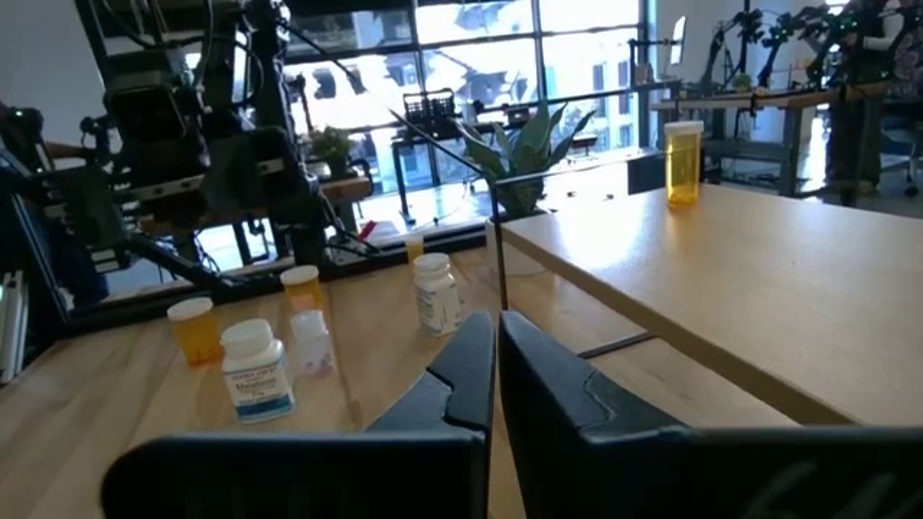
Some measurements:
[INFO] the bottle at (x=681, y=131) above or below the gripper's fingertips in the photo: Above
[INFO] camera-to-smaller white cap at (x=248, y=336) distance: 40 cm
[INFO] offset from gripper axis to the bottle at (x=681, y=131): 15 cm right; 2 cm up
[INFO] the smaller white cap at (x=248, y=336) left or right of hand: Left
